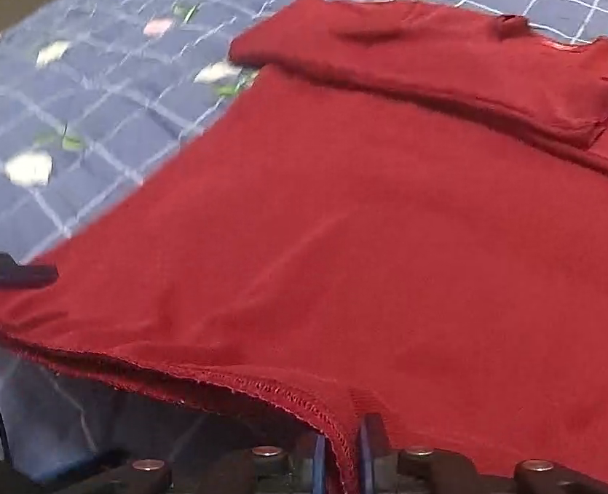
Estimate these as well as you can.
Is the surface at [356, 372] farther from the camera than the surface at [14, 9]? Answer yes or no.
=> No.
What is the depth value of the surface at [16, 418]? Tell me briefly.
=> Roughly 0.284 m.
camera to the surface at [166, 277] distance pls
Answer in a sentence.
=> The surface at [166, 277] sits about 0.318 m away.
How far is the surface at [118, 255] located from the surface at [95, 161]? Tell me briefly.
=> ~0.138 m
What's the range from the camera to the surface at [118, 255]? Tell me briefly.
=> About 0.339 m.
